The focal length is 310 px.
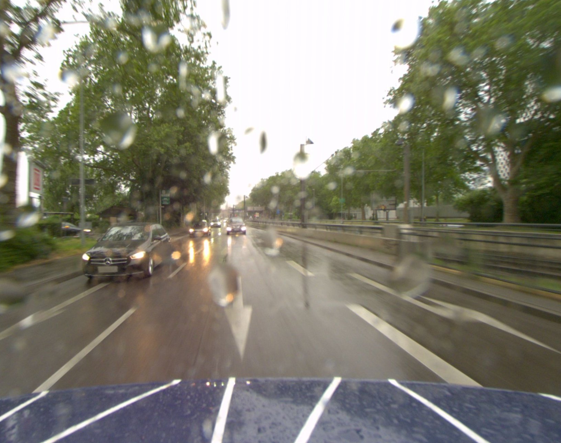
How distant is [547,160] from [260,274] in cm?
3969

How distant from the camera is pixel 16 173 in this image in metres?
10.0

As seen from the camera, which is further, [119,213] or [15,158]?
[119,213]

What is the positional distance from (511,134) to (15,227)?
3711 cm

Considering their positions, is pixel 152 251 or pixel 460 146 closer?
pixel 152 251

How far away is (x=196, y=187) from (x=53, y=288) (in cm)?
3925

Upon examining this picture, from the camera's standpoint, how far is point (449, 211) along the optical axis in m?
79.2

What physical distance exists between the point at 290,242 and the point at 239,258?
8240 millimetres

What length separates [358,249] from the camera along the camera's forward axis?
14113mm

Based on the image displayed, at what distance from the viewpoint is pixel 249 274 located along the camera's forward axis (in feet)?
30.7

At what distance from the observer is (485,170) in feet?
131

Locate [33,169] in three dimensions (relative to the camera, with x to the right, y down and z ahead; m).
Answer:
(-16.98, -3.54, 18.98)

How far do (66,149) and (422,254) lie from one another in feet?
89.9

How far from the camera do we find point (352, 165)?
181 feet

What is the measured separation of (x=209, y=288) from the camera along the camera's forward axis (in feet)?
24.6

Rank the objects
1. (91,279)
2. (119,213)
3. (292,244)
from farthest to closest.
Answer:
(119,213), (292,244), (91,279)

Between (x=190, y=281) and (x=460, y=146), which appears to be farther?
(x=460, y=146)

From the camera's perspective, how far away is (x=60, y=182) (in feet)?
128

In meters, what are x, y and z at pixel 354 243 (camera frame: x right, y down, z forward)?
(3.13, 0.96, 14.57)

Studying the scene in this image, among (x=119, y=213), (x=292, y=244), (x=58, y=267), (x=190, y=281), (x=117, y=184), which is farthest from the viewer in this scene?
(x=117, y=184)

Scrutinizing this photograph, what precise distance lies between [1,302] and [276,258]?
8.76m

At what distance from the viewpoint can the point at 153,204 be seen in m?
34.1

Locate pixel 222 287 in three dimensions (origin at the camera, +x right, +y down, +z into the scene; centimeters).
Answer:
(-147, 162, 747)
